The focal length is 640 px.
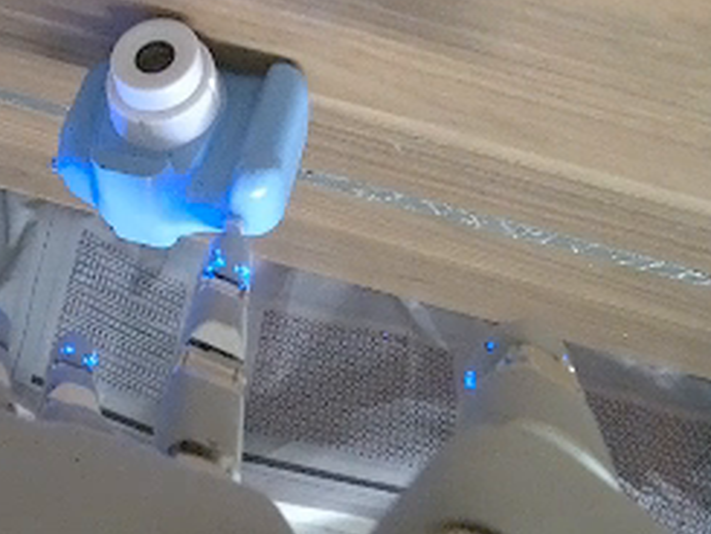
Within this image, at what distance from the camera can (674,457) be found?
63.7 cm

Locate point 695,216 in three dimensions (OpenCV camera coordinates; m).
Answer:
(0.119, -0.017, 0.293)

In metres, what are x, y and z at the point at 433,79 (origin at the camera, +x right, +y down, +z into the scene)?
(0.021, -0.052, 0.212)

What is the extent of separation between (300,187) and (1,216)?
32.0 centimetres

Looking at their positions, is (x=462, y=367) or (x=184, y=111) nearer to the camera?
(x=184, y=111)

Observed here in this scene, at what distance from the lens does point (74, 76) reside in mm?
247

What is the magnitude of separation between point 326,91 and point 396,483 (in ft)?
1.28

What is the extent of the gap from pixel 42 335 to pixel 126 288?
8.2cm

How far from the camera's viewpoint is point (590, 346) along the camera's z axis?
640mm

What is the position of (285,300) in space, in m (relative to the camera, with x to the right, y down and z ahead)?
(-0.064, 0.027, 0.580)

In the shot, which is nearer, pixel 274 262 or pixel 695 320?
pixel 695 320

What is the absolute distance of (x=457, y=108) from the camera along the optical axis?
0.23 m

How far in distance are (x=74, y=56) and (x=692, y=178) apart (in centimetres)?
21.7

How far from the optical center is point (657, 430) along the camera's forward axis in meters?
0.65

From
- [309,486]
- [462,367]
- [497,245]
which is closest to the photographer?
[497,245]

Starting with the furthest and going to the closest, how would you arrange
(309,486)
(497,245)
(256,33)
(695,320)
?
(309,486) → (695,320) → (497,245) → (256,33)

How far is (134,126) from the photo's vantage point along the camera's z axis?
7.21 inches

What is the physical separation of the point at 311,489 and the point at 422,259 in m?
0.21

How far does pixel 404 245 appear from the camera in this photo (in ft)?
1.39

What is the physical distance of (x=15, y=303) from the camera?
19.53 inches

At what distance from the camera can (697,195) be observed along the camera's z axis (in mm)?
272

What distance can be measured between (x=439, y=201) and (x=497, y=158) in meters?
0.07

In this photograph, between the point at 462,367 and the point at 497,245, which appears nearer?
the point at 497,245
